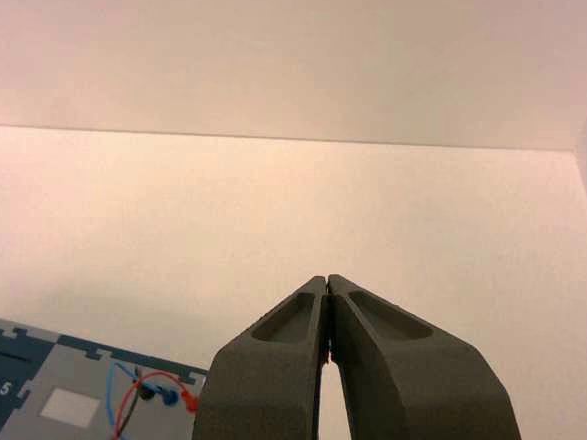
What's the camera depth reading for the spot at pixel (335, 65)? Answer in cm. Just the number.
58.8
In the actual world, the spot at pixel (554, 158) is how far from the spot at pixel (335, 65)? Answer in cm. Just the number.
34.9
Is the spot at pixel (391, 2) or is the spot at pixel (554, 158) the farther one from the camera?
spot at pixel (554, 158)
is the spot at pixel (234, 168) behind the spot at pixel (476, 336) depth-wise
Yes.
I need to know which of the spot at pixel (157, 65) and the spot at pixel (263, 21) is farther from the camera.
spot at pixel (157, 65)
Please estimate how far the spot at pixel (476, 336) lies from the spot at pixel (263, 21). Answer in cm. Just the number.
46.9
